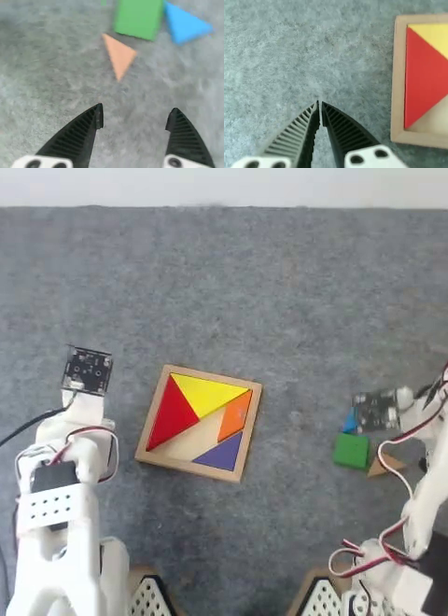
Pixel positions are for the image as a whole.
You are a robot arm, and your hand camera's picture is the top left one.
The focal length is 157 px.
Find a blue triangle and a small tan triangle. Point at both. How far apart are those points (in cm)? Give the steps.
Blue triangle: pixel (183, 24), depth ≈ 13.5 cm
Small tan triangle: pixel (120, 55), depth ≈ 14.9 cm
Offset across the image ≈ 5.9 cm
Depth offset = 14.9 − 13.5 = 1.4 cm
Distance = √(offset across the image² + depth offset²) = √(5.9² + 1.4²) = 6.1 cm
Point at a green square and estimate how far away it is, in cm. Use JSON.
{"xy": [139, 17], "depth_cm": 13.3}
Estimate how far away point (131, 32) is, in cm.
13.8
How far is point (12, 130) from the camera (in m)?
0.196
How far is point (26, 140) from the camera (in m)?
0.204
